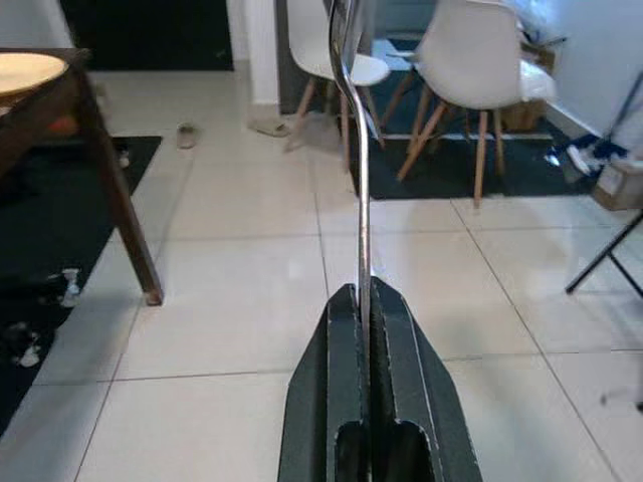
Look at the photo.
Please report the distance between the lens and the point at x=517, y=412. (in centimetres)
Answer:
91.8
Which is closer: the point at x=156, y=397, the point at x=430, y=395?
Answer:
point at x=430, y=395
Depth difference? the point at x=29, y=90 vs. the point at x=353, y=375. (in centimetres)
Answer:
55.1
I'd like to know which is nearer the camera: the point at x=104, y=376 or the point at x=345, y=427.
Answer:
point at x=345, y=427
Measure the point at x=430, y=395 to the point at x=345, y=427, straight line. (in centimetres)
Answer:
1.7
what is distance between the point at x=517, y=412 and the point at x=29, y=90
(in centimetres)
Answer:
111.0
